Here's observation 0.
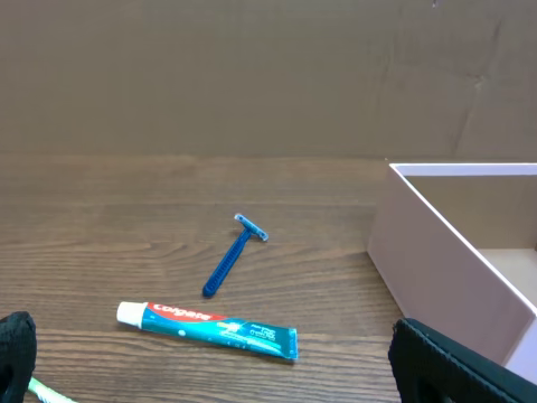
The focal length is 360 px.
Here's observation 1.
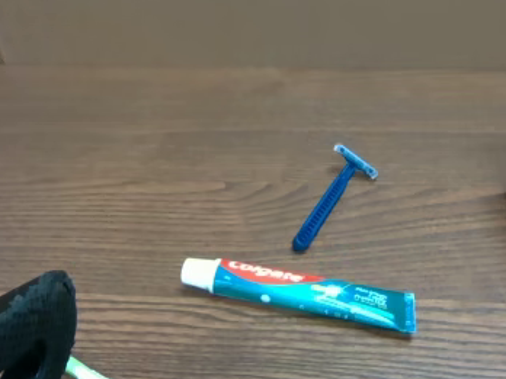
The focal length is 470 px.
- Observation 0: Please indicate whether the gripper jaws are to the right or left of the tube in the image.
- Right.
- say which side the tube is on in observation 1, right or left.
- Right.
